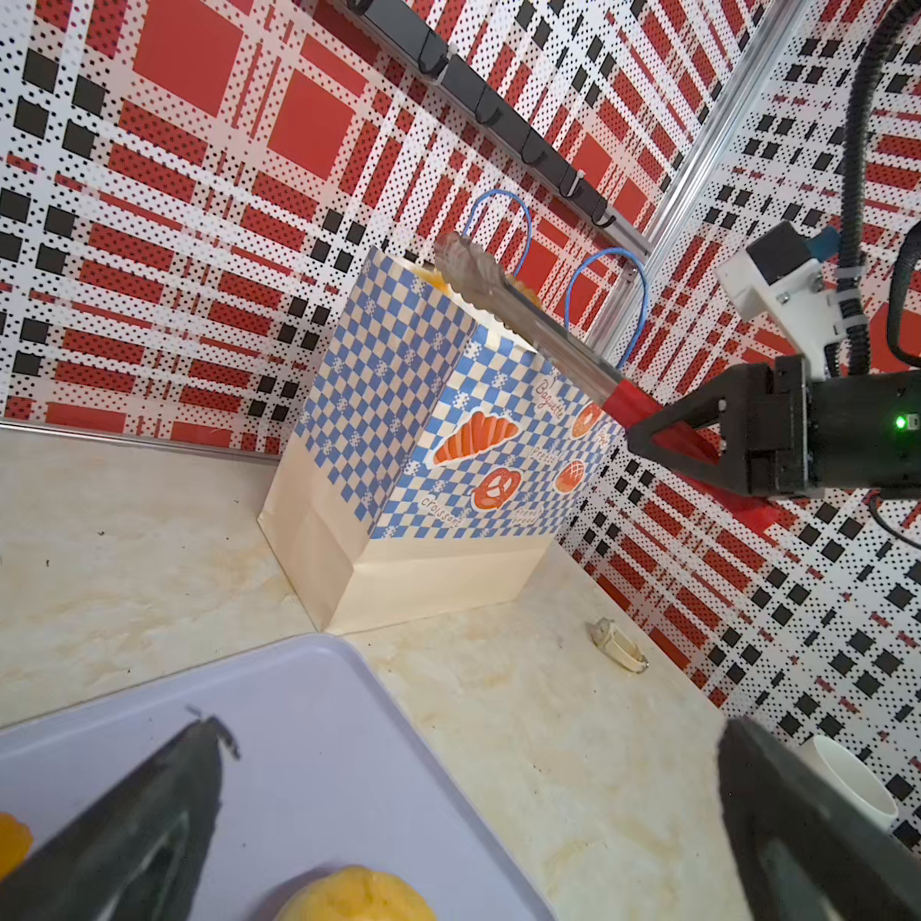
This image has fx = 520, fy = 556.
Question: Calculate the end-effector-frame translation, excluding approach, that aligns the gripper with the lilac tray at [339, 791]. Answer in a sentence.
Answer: Pointing the fingers straight at the lilac tray calls for a shift of 81 mm to the left and 239 mm down.

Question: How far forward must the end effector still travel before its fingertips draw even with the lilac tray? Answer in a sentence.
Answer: In the pointing direction, the distance still to close between the jaws and the lilac tray is 145 mm.

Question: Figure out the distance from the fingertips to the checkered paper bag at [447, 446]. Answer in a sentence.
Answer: The gap from the gripper tips to the checkered paper bag is around 305 mm.

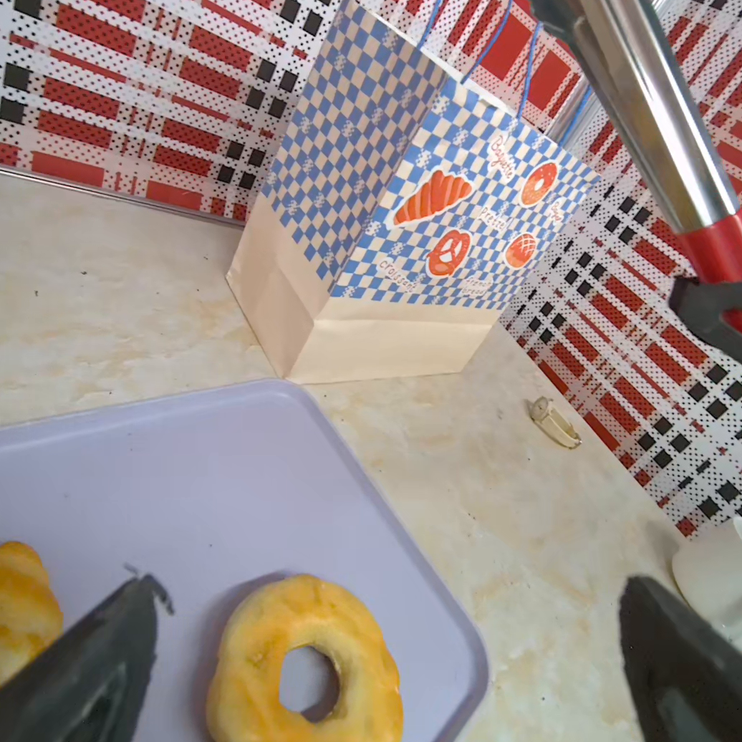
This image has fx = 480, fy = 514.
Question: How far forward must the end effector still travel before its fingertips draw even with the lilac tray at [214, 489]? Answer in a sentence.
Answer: In the pointing direction, the distance still to close between the jaws and the lilac tray is 185 mm.

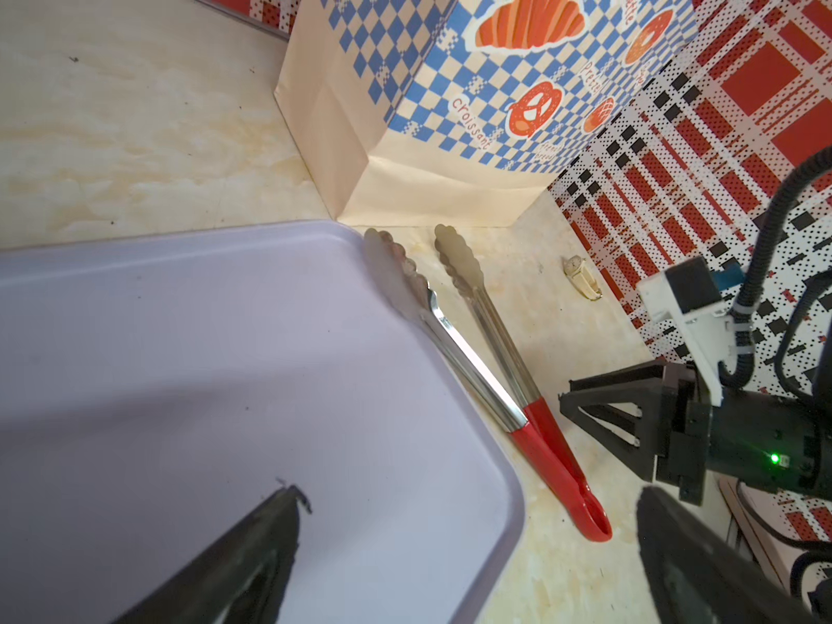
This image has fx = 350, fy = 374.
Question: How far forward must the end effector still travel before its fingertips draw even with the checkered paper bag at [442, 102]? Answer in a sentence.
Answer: In the pointing direction, the distance still to close between the jaws and the checkered paper bag is 218 mm.

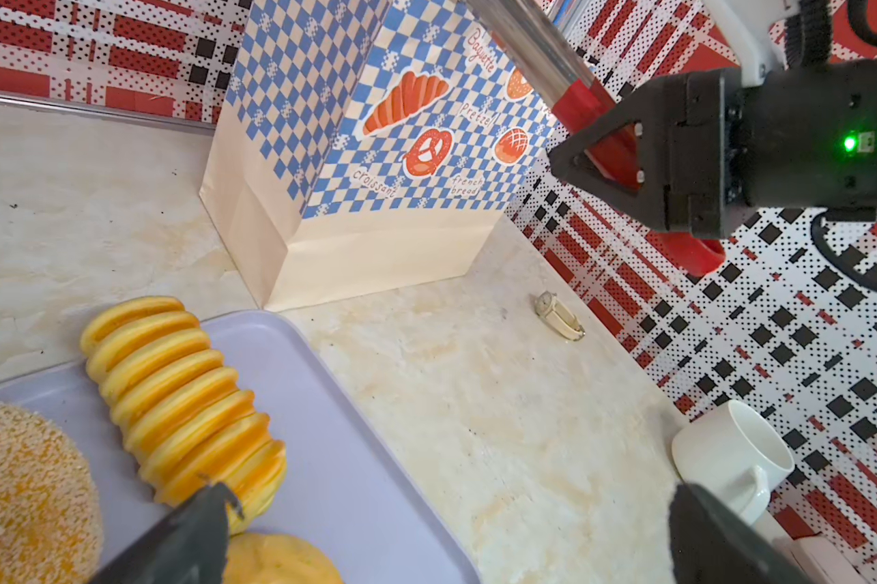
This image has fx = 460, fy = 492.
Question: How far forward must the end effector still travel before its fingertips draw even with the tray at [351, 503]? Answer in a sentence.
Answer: In the pointing direction, the distance still to close between the jaws and the tray is 143 mm.

